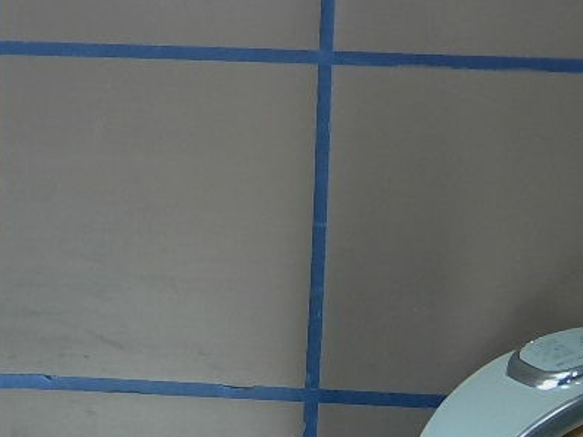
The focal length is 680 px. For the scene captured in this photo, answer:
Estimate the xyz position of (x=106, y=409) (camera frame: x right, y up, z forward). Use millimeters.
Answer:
(-132, -137, 475)

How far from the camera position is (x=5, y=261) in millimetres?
477

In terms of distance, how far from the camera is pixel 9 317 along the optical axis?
0.476 metres

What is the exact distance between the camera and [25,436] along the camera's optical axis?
473 mm

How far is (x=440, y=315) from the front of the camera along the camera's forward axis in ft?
1.579

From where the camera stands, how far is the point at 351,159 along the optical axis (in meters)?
0.483

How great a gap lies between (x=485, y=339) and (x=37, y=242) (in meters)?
0.324

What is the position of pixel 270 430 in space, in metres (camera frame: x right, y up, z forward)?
(-0.015, -0.151, 0.477)

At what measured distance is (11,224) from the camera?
478 millimetres

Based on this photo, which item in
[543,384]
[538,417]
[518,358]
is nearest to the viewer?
[538,417]

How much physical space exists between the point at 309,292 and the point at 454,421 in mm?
130

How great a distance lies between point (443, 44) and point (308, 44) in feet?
0.308

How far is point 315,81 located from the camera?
0.484 m

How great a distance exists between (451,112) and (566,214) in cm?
10.7

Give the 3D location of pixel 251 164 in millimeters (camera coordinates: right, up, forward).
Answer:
(-29, 38, 482)

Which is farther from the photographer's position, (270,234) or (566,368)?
(270,234)

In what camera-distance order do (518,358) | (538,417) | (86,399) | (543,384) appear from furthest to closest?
(86,399), (518,358), (543,384), (538,417)

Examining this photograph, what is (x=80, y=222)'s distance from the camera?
1.570 ft

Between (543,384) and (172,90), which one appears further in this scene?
(172,90)

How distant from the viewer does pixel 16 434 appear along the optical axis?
0.473m

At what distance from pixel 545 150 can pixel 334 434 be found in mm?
247

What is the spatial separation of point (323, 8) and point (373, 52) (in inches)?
1.83
